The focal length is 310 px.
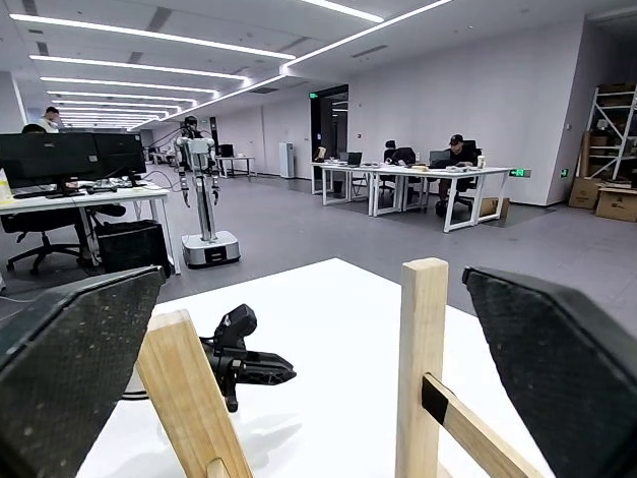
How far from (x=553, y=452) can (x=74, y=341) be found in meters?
0.103

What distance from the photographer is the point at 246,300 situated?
2.250 ft

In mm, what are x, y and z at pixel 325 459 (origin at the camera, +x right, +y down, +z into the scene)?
(8, 245, 330)

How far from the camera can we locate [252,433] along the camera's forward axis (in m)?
0.360

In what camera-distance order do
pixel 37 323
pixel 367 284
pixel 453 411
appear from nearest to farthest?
pixel 37 323, pixel 453 411, pixel 367 284

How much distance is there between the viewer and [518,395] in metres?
0.073

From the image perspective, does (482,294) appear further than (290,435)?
No

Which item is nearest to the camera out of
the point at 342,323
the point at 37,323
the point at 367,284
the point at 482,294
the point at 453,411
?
the point at 37,323

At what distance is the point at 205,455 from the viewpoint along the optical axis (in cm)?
22.8

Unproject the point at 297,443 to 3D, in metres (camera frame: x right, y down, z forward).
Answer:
(-0.025, 0.239, 0.348)

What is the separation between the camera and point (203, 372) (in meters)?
0.226

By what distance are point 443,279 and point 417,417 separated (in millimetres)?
110

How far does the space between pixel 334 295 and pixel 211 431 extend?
48.9 cm

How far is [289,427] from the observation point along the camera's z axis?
369 millimetres

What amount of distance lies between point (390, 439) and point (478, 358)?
0.222 meters

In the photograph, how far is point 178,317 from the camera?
0.740 feet

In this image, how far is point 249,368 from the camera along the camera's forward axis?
36.0cm

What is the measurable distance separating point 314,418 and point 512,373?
368mm

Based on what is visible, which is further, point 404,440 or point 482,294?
point 404,440

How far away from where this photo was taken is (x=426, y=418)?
0.762 feet

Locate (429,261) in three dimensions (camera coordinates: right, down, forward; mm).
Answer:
(79, 17, 220)

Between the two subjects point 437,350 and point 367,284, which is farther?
point 367,284

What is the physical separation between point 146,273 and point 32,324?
0.034m
